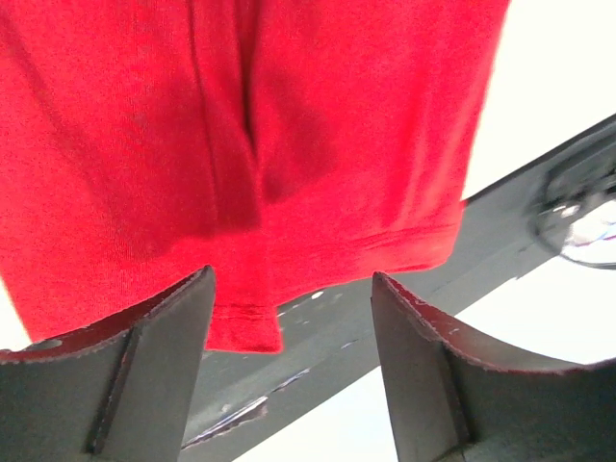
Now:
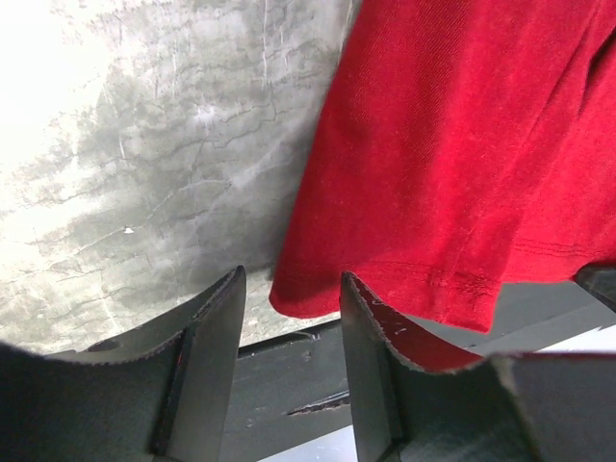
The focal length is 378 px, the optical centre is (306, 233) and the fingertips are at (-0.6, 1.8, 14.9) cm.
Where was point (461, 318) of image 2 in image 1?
[251, 343]
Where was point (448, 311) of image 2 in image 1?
[236, 340]
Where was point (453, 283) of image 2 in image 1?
[233, 314]
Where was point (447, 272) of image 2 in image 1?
[223, 308]
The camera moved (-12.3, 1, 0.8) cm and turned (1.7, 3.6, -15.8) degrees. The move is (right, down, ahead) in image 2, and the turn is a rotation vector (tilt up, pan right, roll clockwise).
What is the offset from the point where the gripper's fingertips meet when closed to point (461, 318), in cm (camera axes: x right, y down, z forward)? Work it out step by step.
Match in image 1: (251, 343)
Lens distortion: small
With the camera's turn undone = (251, 343) rotated by (-1.7, -3.6, 15.8) degrees = (196, 334)
Parallax in x = 196 - 461 = -265 px
Pixels from centre = 196 - 306 = -110 px
Depth = (focal length * move right - pixels from centre * move ahead) / parallax = (378 * (-12.3) - (-110) * 0.8) / (-265) = (-4649.4 - (-88)) / (-265) = -4561.4 / (-265) = 17.2 cm
Right of the camera = (x - centre x) * depth / focal length = (461 - 306) * 17.2 / 378 = 7.1 cm
Down from the camera = (y - centre y) * depth / focal length = (318 - 233) * 17.2 / 378 = 3.9 cm
Offset = (right, down, depth) - fingertips = (7.1, 3.9, 17.2) - (-0.6, 1.8, 14.9) = (7.7, 2.1, 2.3) cm
If I closed now, would that point be between the fingertips? no
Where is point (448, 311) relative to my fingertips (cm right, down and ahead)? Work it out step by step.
Match in image 1: (236, 340)
Lens distortion: small
With the camera's turn undone = (236, 340) rotated by (-1.7, -3.6, 15.8) degrees = (182, 327)
Parallax in x = 182 - 448 = -266 px
Pixels from centre = 182 - 306 = -124 px
Depth = (focal length * move right - pixels from centre * move ahead) / parallax = (378 * (-12.3) - (-124) * 0.8) / (-266) = (-4649.4 - (-99.2)) / (-266) = -4550.2 / (-266) = 17.1 cm
Right of the camera = (x - centre x) * depth / focal length = (448 - 306) * 17.1 / 378 = 6.4 cm
Down from the camera = (y - centre y) * depth / focal length = (311 - 233) * 17.1 / 378 = 3.5 cm
Offset = (right, down, depth) - fingertips = (6.4, 3.5, 17.1) - (-0.6, 1.8, 14.9) = (7.0, 1.7, 2.2) cm
If I closed now, would that point be between the fingertips? no
